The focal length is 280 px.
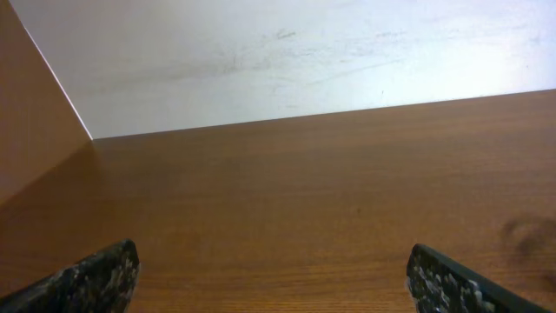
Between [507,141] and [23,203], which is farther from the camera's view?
[23,203]

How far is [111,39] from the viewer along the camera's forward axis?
57.4cm

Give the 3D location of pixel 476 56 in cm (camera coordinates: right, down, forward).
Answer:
(37.7, -19.2, 53.1)

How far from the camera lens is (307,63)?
56.6 centimetres

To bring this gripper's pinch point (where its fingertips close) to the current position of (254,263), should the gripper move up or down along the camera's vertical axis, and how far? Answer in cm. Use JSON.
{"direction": "down", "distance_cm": 8.0}

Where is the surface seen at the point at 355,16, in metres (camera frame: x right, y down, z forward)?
(0.141, -0.257, 0.514)

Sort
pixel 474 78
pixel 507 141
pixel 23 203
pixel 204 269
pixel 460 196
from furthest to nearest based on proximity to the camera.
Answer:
pixel 474 78
pixel 23 203
pixel 507 141
pixel 460 196
pixel 204 269

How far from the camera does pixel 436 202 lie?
1.109ft

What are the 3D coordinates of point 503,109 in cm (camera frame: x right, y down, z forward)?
(40.8, -8.6, 50.6)

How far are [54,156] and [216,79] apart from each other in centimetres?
38.6

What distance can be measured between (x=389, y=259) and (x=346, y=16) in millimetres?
431

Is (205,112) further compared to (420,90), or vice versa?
(205,112)

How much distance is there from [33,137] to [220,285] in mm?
538

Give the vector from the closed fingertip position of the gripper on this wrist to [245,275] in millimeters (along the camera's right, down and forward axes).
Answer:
(-33, 88, 196)

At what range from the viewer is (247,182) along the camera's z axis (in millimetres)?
437

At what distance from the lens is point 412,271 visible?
9.4 centimetres

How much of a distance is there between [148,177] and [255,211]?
23.8 centimetres

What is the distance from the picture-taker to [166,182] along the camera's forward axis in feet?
1.557

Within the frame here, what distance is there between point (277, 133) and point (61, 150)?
483 mm

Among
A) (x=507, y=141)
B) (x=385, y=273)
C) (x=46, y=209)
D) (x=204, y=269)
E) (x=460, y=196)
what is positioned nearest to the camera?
(x=385, y=273)

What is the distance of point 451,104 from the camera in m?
0.557

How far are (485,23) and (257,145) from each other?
467mm

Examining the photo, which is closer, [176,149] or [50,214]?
[50,214]

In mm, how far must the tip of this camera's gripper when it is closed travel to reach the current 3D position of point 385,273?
215

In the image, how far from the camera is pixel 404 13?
0.505 metres

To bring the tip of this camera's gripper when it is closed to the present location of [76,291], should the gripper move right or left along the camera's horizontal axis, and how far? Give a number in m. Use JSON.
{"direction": "left", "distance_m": 0.047}

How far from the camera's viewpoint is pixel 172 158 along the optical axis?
21.44 inches
